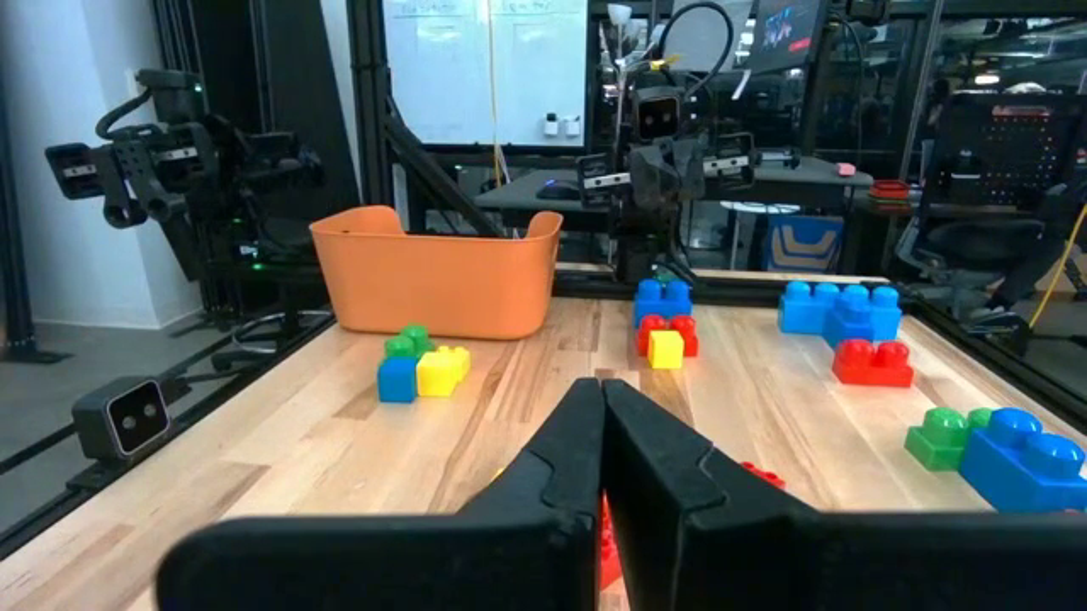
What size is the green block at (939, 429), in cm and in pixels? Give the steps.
Actual size ~ 4.7 cm
Opposite edges: (927, 467), (947, 407)
Size in pixels = sqrt((947 - 927)**2 + (467 - 407)**2) = 63 px
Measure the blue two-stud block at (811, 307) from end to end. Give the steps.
Actual size ~ 5.5 cm
Opposite edges: (780, 306), (829, 309)
Size in pixels = sqrt((829 - 780)**2 + (309 - 306)**2) = 49 px
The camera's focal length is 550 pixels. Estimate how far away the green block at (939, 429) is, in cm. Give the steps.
Distance from the camera = focal length * actual size / size in pixels = 550 * 4.7 / 63 = 41.0 cm
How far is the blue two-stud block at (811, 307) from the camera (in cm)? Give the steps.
Distance from the camera = focal length * actual size / size in pixels = 550 * 5.5 / 49 = 61.7 cm
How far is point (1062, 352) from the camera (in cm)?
276.8
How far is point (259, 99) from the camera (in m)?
2.409
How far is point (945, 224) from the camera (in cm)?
239.0
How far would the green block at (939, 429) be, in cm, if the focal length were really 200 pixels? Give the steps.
Distance from the camera = focal length * actual size / size in pixels = 200 * 4.7 / 63 = 14.9 cm
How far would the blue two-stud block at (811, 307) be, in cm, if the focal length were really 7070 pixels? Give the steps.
Distance from the camera = focal length * actual size / size in pixels = 7070 * 5.5 / 49 = 793.6 cm
